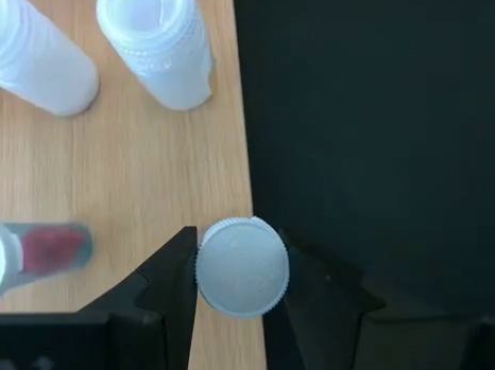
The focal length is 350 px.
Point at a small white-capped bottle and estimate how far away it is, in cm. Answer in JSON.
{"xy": [240, 266], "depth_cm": 9.0}
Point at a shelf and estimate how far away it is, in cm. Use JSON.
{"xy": [131, 170], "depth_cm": 15.2}
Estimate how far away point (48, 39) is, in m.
0.123
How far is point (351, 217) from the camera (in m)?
0.180
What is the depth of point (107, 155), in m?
0.154
